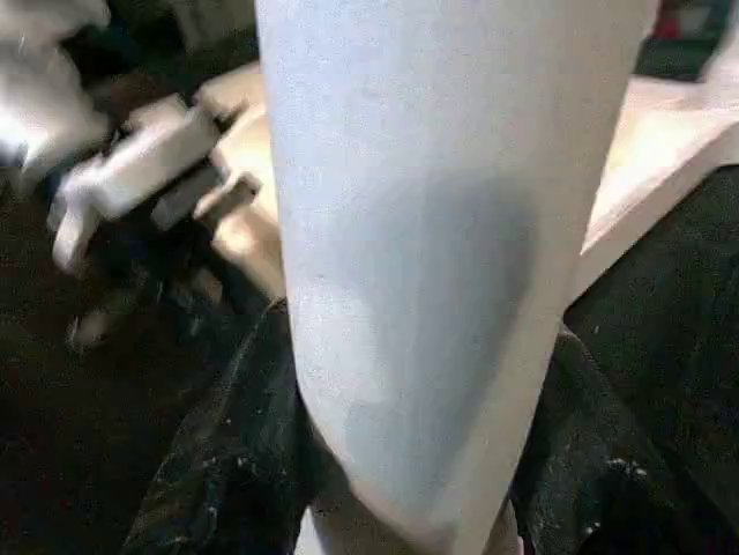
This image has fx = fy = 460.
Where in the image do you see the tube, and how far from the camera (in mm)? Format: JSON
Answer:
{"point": [439, 232], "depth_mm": 52}
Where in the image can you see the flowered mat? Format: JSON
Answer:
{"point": null}
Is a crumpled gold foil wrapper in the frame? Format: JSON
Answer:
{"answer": false}
